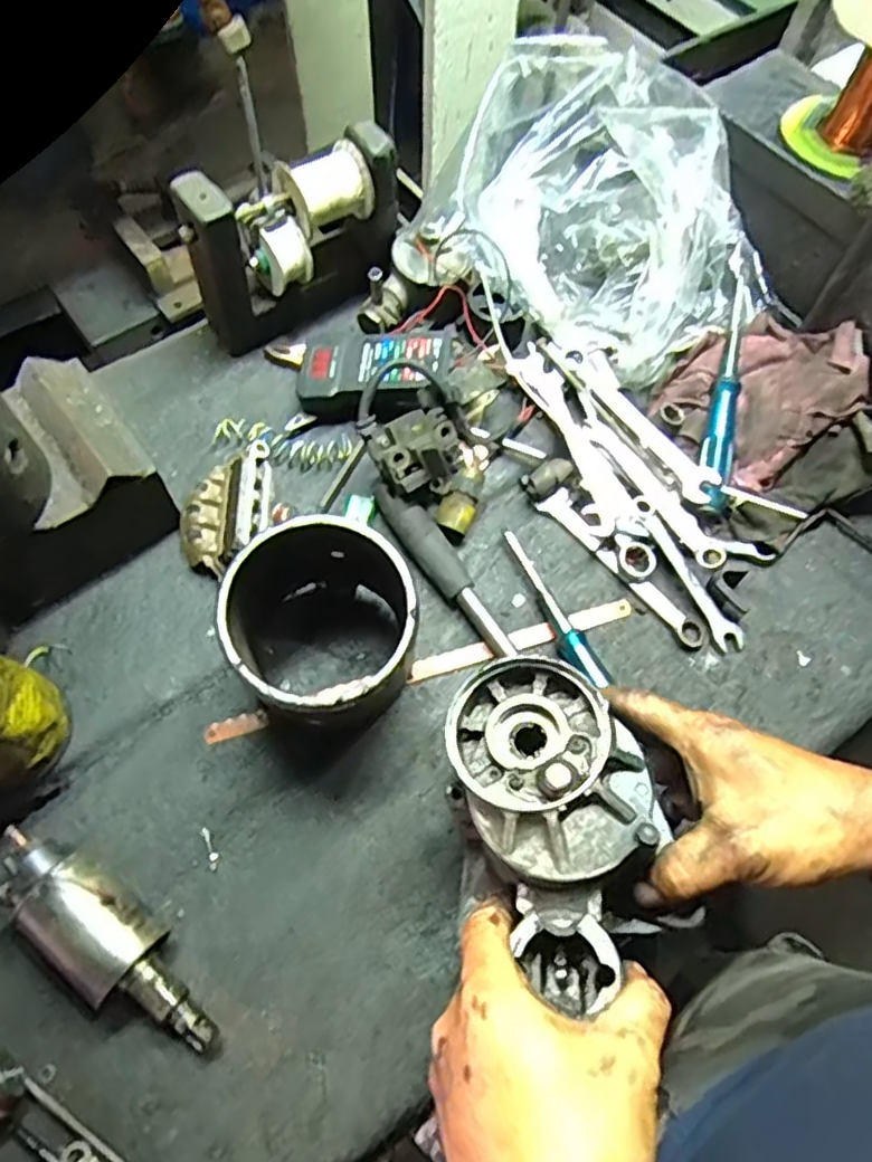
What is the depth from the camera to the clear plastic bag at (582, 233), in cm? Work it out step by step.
Opposite edges: (466, 130), (766, 307)
Physical size parallel to the image plane ≈ 28.3 cm
Size in pixels = √((766 − 466)² + (307 − 130)²) = 348 px
Focal length ≈ 720 px
Distance = focal length × physical size ÷ size in pixels = 720 × 28.3 ÷ 348 = 58.6 cm
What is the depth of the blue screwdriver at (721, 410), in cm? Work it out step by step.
Opposite edges: (742, 284), (707, 510)
Physical size parallel to the image plane ≈ 17.3 cm
Size in pixels = √((742 − 707)² + (510 − 284)²) = 229 px
Distance = focal length × physical size ÷ size in pixels = 720 × 17.3 ÷ 229 = 54.4 cm
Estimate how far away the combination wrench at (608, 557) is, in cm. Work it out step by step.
Opposite edges: (547, 497), (700, 650)
Physical size parallel to the image plane ≈ 16.1 cm
Size in pixels = √((700 − 547)² + (650 − 497)²) = 216 px
Distance = focal length × physical size ÷ size in pixels = 720 × 16.1 ÷ 216 = 53.7 cm
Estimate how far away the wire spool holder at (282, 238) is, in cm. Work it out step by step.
Opposite edges: (191, 267), (398, 203)
Physical size parallel to the image plane ≈ 17.1 cm
Size in pixels = √((398 − 191)² + (267 − 203)²) = 217 px
Distance = focal length × physical size ÷ size in pixels = 720 × 17.1 ÷ 217 = 56.7 cm
